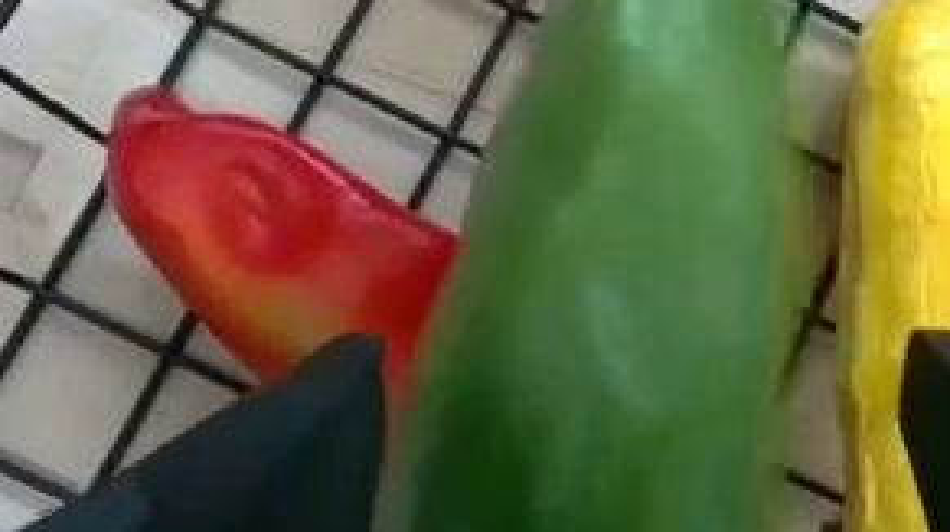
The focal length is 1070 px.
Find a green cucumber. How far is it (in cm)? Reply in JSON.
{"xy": [592, 380], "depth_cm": 11.8}
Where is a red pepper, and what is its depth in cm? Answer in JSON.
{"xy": [266, 233], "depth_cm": 16.4}
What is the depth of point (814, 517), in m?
0.193
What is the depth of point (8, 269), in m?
0.186
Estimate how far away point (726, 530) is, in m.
0.122
